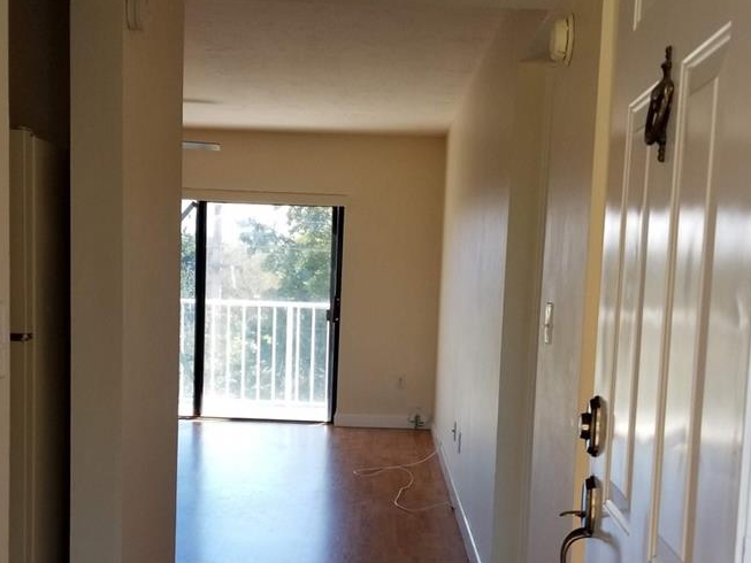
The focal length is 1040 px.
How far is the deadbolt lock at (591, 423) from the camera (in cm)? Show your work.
Edge pixels: (595, 395), (592, 459)
Actual size ≈ 11.2 cm
Apparent size = √((595 - 592)² + (459 - 395)²) = 64 px
Depth = focal length × actual size / apparent size = 1040 × 11.2 / 64 = 182.0 cm
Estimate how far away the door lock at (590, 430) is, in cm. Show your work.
Edge pixels: (595, 395), (591, 459)
Actual size ≈ 11.1 cm
Apparent size = √((595 - 591)² + (459 - 395)²) = 64 px
Depth = focal length × actual size / apparent size = 1040 × 11.1 / 64 = 180.4 cm
